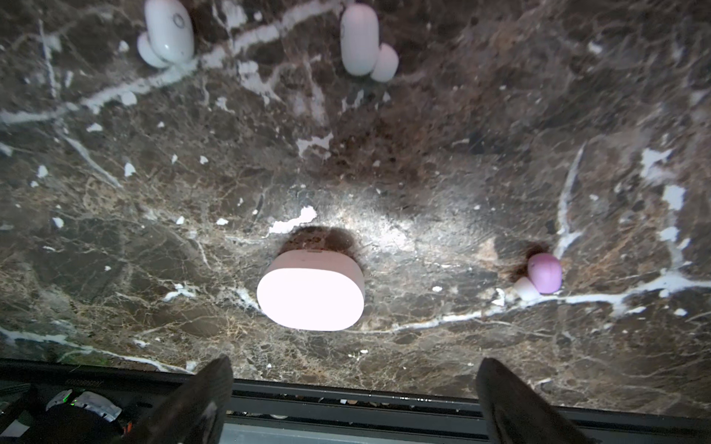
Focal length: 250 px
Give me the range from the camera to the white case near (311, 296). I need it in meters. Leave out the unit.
0.135
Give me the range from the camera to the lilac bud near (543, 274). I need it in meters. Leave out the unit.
0.131
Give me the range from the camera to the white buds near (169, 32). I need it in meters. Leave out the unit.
0.100
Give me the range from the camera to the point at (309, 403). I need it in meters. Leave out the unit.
0.216
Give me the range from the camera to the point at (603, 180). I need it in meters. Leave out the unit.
0.122
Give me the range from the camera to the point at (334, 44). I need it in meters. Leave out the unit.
0.108
